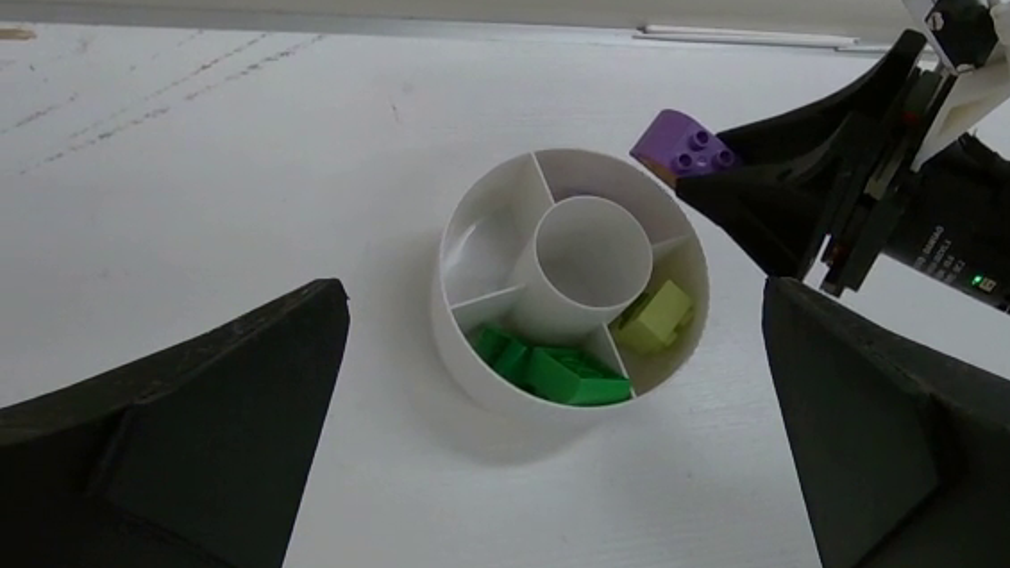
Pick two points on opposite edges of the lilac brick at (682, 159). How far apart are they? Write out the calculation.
Actual span ≈ 3.4 cm
Opposite edges: (667, 180), (705, 129)
Span in the image = √((705 - 667)² + (180 - 129)²) = 64 px
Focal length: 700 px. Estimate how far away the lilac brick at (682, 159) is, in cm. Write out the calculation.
Distance from the camera = focal length × actual span / span in the image = 700 × 3.4 / 64 = 37.2 cm
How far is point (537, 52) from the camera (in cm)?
54.8
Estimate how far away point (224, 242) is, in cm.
41.7
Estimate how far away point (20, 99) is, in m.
0.420
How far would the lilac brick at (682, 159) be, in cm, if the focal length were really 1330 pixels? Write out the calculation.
Distance from the camera = focal length × actual span / span in the image = 1330 × 3.4 / 64 = 70.7 cm
